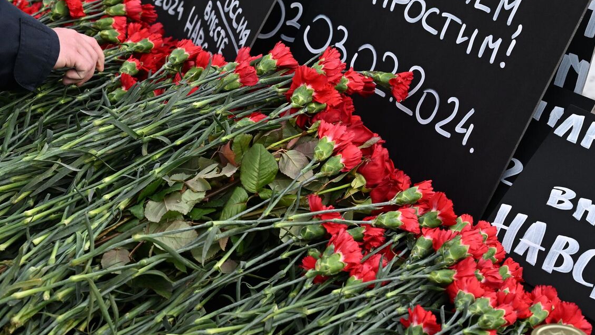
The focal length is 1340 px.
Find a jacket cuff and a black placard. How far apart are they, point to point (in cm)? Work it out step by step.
Jacket cuff: at (35, 54), depth ≈ 231.5 cm
Black placard: at (436, 43), depth ≈ 239.1 cm
Gap in the image plane ≈ 70.1 cm
Depth gap = 239.1 - 231.5 = 7.6 cm
Straight-line distance = sqrt(gap in the image plane^2 + depth gap^2) = sqrt(70.1^2 + 7.6^2) = 70.5 cm
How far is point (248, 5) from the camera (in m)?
2.639
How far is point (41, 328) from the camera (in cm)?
198.2
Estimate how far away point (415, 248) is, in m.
2.027
